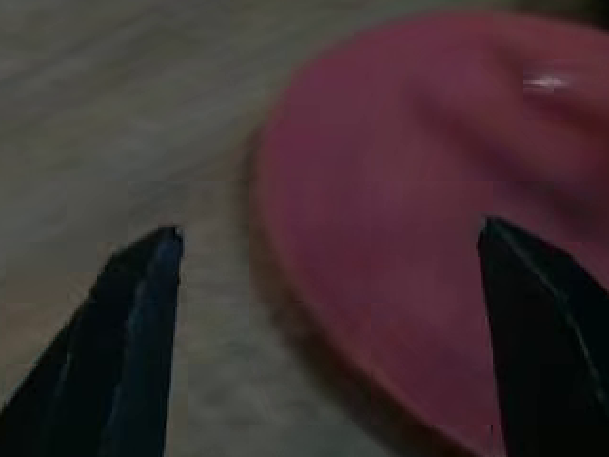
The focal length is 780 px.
distance from camera to point (14, 48), in centimeters?

29.6

Range to the plate seen at (556, 206), in centimeters? It may not be in the frame, in which case answer "absent".

27.3

Let me know the depth of point (65, 351). In centimeters, please.

8.0

